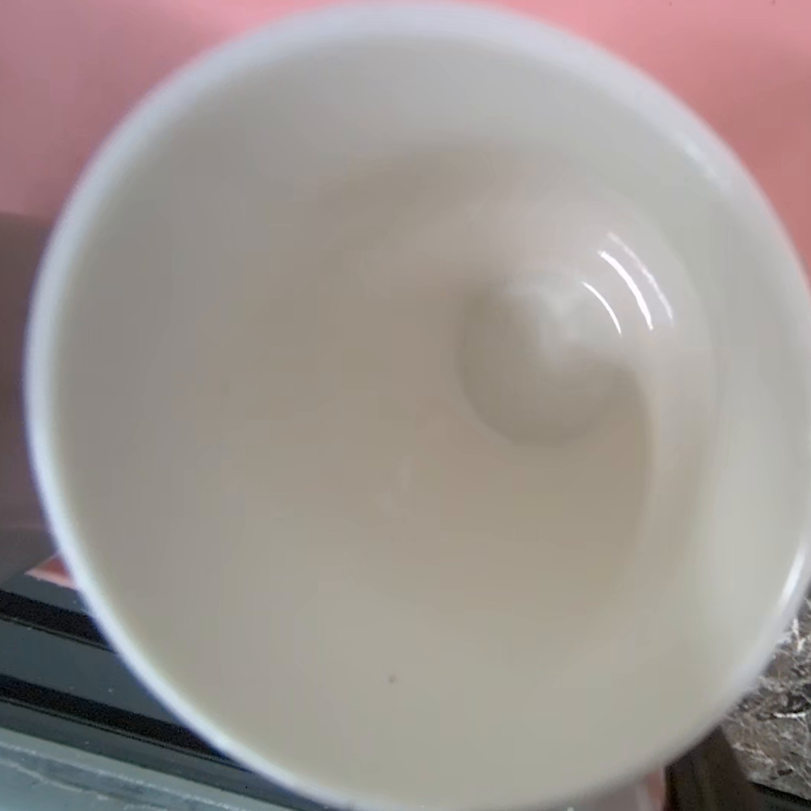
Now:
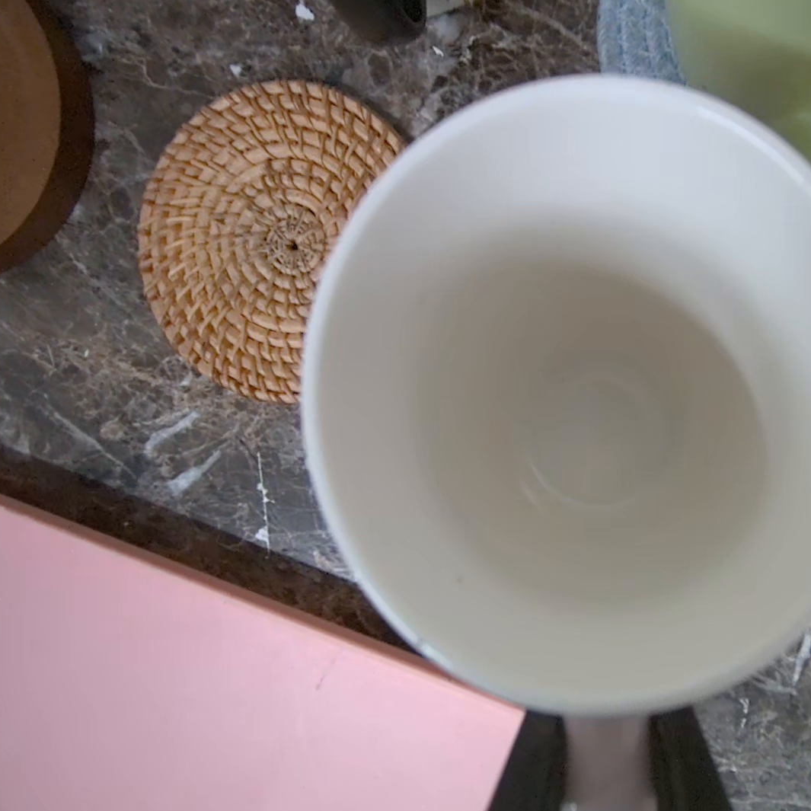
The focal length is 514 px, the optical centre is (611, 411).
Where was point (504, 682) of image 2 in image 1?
moved
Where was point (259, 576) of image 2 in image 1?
out of view
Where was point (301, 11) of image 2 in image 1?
out of view
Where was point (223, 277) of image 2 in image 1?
out of view
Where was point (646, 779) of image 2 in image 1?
on the gripper
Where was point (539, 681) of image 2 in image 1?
moved
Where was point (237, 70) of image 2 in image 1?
out of view
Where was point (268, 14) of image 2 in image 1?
out of view
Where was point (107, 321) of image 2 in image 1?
out of view
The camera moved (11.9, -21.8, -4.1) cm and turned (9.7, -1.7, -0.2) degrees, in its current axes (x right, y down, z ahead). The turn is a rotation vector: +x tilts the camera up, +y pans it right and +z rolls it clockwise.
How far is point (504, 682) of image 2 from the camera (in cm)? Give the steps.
Match in image 1: it moved, so can't triangulate
Depth by eye ≈ 6.4 cm
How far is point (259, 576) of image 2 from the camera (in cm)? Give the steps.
Match in image 1: out of view, so can't triangulate
Depth by eye ≈ 19.1 cm
